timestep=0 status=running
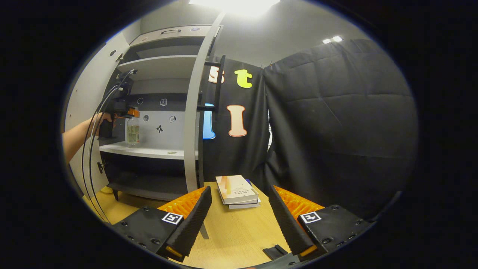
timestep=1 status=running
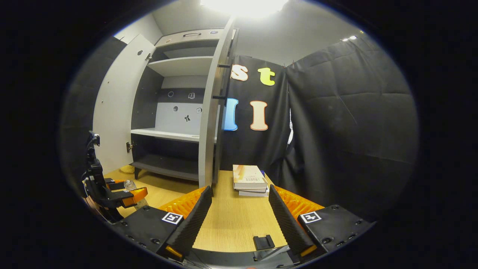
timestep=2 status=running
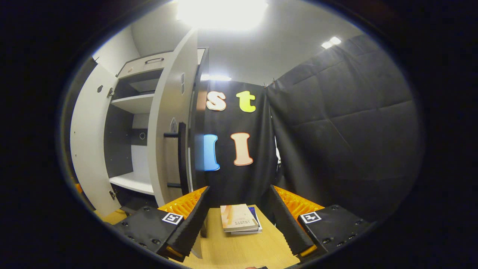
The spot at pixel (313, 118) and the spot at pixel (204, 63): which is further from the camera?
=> The spot at pixel (313, 118).
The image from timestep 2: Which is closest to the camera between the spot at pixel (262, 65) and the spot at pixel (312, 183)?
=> The spot at pixel (312, 183).
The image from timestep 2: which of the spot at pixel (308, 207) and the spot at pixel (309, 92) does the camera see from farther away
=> The spot at pixel (309, 92).
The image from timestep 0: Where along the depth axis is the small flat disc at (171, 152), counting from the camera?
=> 39.5cm.
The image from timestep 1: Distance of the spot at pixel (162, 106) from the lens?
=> 71.3cm.
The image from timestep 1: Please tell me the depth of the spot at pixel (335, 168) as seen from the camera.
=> 54.0cm.
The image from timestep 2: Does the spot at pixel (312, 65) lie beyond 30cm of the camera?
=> Yes.
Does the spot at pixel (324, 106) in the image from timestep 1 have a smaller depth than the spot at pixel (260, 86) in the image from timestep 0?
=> Yes.
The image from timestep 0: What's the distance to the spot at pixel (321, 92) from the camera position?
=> 60.1cm.
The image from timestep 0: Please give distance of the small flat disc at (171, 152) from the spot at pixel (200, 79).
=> 35.8cm.
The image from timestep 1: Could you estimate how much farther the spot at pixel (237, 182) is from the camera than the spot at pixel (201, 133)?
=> 31.2cm.
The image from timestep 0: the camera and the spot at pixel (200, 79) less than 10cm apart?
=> No.
